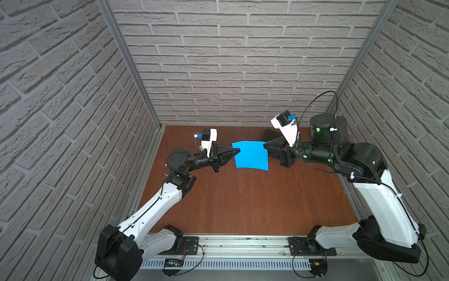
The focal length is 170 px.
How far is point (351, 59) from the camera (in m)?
0.90
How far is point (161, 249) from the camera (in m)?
0.58
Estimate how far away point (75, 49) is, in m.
0.58
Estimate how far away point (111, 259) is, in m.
0.41
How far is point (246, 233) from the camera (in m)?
0.80
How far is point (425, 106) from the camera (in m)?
0.58
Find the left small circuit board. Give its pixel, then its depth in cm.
(174, 262), 73.8 cm
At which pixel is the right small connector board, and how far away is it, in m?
(318, 266), 0.706 m
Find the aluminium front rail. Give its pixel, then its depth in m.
(211, 246), 0.771 m
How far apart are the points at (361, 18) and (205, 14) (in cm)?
69.7
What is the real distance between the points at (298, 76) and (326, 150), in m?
0.72
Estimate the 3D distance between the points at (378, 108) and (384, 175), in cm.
58.5
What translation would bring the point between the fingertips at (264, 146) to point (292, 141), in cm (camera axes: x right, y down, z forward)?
6.1, -1.5, -8.2
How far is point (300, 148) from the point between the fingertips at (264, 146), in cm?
13.0
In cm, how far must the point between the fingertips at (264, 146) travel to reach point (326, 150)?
18.8
